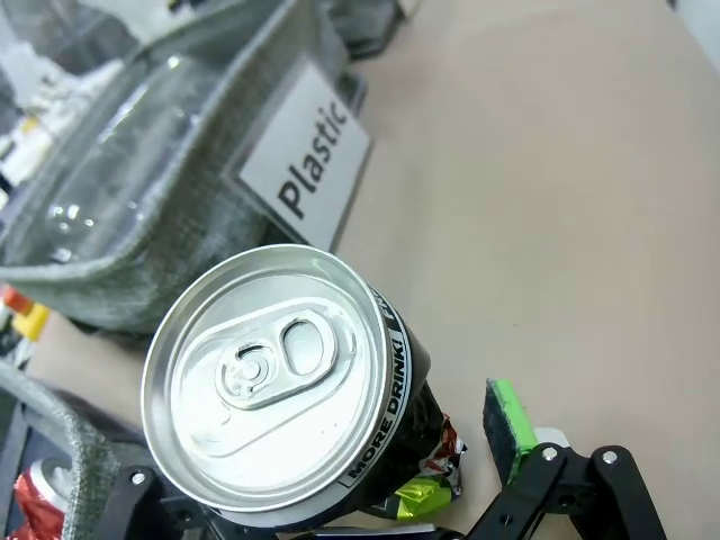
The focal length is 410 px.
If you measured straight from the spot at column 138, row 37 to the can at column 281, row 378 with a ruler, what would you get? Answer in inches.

32

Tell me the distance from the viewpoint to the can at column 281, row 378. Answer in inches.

3

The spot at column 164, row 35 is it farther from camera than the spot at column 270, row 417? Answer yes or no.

yes

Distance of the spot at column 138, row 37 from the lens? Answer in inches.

23

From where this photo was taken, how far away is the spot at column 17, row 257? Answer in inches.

9

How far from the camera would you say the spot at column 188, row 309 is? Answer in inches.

3

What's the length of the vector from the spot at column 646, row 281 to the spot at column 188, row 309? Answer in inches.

8

